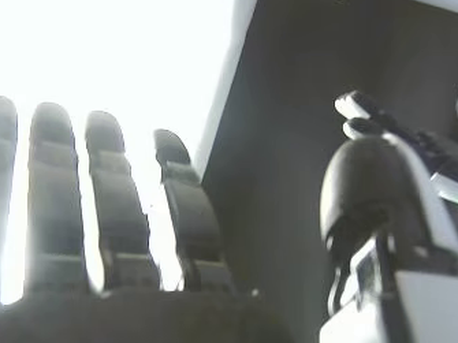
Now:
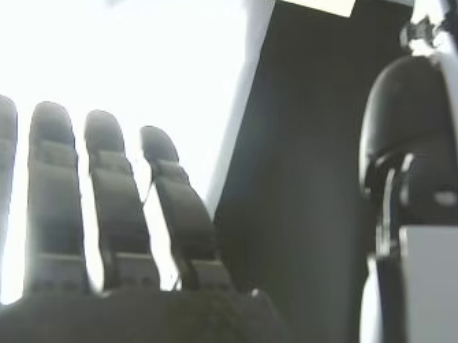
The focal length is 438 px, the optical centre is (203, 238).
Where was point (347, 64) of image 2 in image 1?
[334, 51]
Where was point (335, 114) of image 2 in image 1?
[320, 101]
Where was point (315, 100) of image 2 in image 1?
[300, 86]
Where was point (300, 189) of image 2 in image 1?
[282, 176]
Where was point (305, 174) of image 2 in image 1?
[288, 161]
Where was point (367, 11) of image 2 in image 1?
out of view
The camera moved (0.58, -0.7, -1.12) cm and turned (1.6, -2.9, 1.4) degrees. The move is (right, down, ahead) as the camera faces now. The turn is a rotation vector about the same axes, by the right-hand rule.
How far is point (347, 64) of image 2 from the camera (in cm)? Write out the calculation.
In image 1: (334, 51)
Lens distortion: small
Corrected for the turn = (334, 51) rotated by (-1.6, 2.9, -1.4) degrees = (352, 59)
Parallax in x = 352 - 347 = 5 px, too small to triangulate
Depth ≈ 86.7 cm
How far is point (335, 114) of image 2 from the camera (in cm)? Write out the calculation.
In image 1: (320, 101)
Lens distortion: small
Corrected for the turn = (320, 101) rotated by (-1.6, 2.9, -1.4) degrees = (340, 109)
Parallax in x = 340 - 335 = 5 px, too small to triangulate
Depth ≈ 90.0 cm
